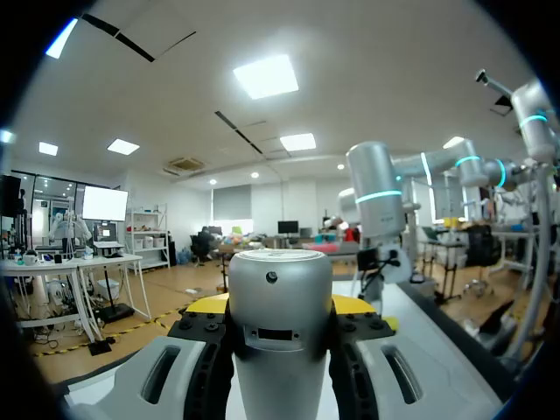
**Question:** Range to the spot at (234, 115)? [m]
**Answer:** around 2.36 m

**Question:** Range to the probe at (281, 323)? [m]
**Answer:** around 0.07 m

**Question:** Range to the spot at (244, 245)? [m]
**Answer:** around 2.45 m

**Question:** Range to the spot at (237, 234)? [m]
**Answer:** around 2.57 m

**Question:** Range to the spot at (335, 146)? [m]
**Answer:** around 3.61 m

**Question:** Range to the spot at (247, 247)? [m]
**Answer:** around 2.43 m

